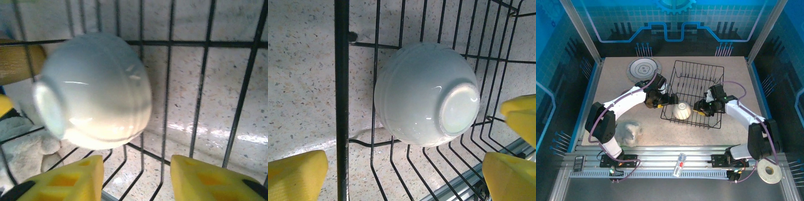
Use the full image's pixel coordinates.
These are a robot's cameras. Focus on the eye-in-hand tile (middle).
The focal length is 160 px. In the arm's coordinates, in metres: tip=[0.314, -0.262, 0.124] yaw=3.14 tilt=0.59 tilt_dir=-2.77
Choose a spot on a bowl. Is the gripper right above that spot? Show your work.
Bowl: pixel (423, 94)
Spot straight below the gripper: (353, 108)
Error right in the picture ≈ 0.035 m
Error up in the picture ≈ 0.028 m
Picture right, in the arm's axes = (cos(yaw), sin(yaw)) = (cos(3.14), sin(3.14)) = (-1.000, 0.002)
Picture up, in the arm's axes = (-sin(yaw), cos(yaw)) = (-0.002, -1.000)
Move = error right · picture right + error up · picture up = 0.035 · (-1.000, 0.002) + 0.028 · (-0.002, -1.000) = (-0.035, -0.028) m
New position = tip + move = (0.314, -0.262) + (-0.035, -0.028) = (0.279, -0.290) m
Distance to move = √((-0.035)² + (-0.028)²) = 0.045 m
Lined up (within 0.02 m)? 0.045 ≥ 0.02, so no
